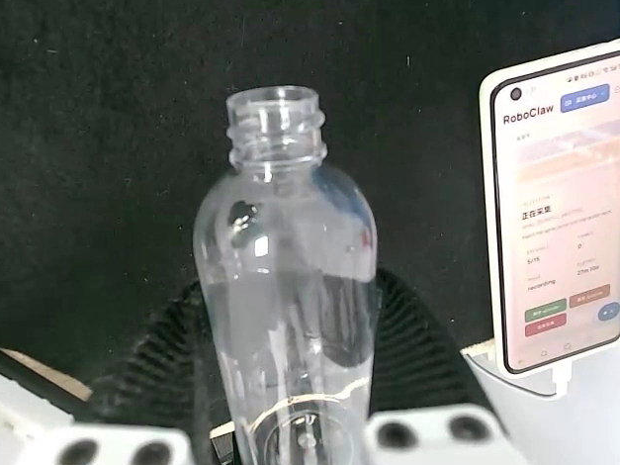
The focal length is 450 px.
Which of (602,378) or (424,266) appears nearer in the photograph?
(424,266)

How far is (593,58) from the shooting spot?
0.189m

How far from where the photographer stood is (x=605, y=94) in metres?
0.196

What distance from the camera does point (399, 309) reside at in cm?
11.3

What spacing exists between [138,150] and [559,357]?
23.6cm

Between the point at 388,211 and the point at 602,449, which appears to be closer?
the point at 388,211

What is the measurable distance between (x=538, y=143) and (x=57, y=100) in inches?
7.67

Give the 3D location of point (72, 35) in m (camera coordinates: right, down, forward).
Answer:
(-0.082, -0.068, 0.155)

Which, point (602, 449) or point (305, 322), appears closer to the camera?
point (305, 322)

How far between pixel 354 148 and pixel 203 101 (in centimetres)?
6.4

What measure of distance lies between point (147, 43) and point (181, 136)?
3.4 cm

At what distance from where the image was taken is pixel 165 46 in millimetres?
161

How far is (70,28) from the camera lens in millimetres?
154

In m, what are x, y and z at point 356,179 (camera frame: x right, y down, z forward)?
(0.020, -0.023, 0.194)

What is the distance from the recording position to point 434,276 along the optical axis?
21.8cm

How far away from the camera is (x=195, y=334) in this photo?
10.7 centimetres

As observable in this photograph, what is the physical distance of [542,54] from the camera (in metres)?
0.190

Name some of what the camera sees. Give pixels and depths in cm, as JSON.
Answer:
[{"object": "white-edged smartphone", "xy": [564, 203], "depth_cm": 21.2}]
